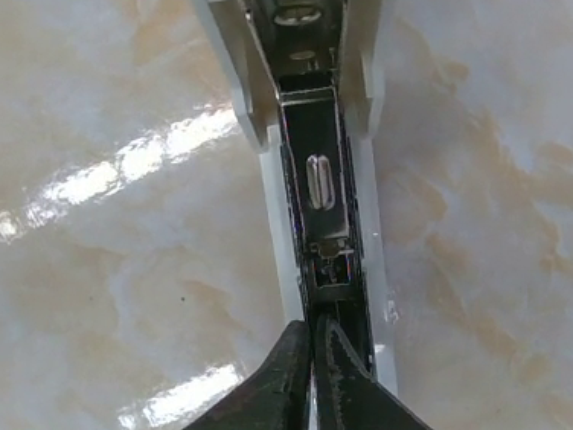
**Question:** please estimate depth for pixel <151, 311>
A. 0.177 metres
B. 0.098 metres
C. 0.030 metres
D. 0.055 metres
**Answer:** A

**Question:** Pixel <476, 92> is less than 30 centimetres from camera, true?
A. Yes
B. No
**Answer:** A

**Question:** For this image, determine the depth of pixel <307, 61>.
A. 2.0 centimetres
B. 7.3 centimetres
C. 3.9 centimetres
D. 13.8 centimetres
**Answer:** D

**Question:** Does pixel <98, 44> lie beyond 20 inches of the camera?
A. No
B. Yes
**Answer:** A

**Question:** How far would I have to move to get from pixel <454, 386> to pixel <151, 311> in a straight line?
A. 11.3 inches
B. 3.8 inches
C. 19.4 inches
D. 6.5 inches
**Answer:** B

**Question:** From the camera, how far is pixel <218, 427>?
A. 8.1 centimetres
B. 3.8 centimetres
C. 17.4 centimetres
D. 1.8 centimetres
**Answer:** A

